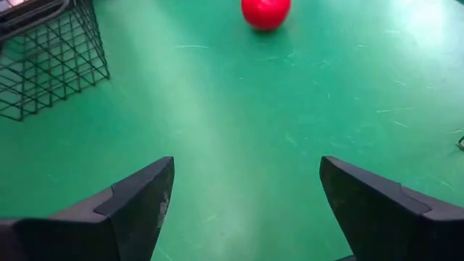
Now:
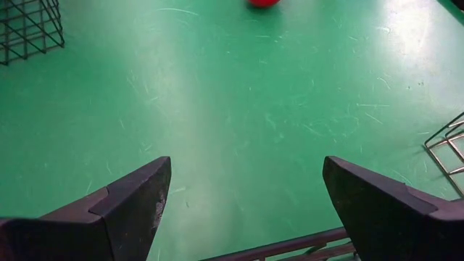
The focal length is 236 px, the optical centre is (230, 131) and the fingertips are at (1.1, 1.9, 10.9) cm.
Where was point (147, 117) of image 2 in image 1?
[174, 147]
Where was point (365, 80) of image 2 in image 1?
[381, 85]
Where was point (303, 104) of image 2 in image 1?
[321, 118]
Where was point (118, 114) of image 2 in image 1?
[150, 143]
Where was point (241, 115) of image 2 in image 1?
[261, 137]
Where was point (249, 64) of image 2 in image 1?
[262, 87]
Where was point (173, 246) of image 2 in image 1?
out of view
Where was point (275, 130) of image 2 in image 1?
[297, 148]
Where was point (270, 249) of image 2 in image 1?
out of view
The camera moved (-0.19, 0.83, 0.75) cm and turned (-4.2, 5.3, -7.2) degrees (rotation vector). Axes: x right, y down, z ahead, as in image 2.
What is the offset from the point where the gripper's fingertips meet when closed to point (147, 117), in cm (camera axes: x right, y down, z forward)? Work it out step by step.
Match in image 1: (174, 147)
Lens distortion: small
Corrected for the turn = (174, 147) rotated by (4.2, -5.3, 7.2) degrees = (150, 121)
Shift in y = 121 - 117 = 4 px, too small to triangulate
Depth ≈ 27.9 cm
Right of the camera = (x - centre x) × depth / focal length = (147 - 230) × 27.9 / 236 = -9.8 cm
Down from the camera = (y - centre y) × depth / focal length = (117 - 131) × 27.9 / 236 = -1.7 cm
From the fingertips = (right, down, depth) - fingertips = (-9.8, -1.7, 27.9) - (1.1, 1.9, 10.9) = (-10.9, -3.6, 17.0) cm
Between the fingers? no
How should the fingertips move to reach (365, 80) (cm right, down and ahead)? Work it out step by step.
Match in image 1: (381, 85)
Lens distortion: small
Corrected for the turn = (381, 85) rotated by (4.2, -5.3, 7.2) degrees = (359, 87)
Shift in y = 87 - 80 = 7 px, too small to triangulate
Depth ≈ 28.6 cm
Right of the camera = (x - centre x) × depth / focal length = (365 - 230) × 28.6 / 236 = 16.4 cm
Down from the camera = (y - centre y) × depth / focal length = (80 - 131) × 28.6 / 236 = -6.2 cm
From the fingertips = (right, down, depth) - fingertips = (16.4, -6.2, 28.6) - (1.1, 1.9, 10.9) = (15.3, -8.1, 17.7) cm
Between the fingers? no
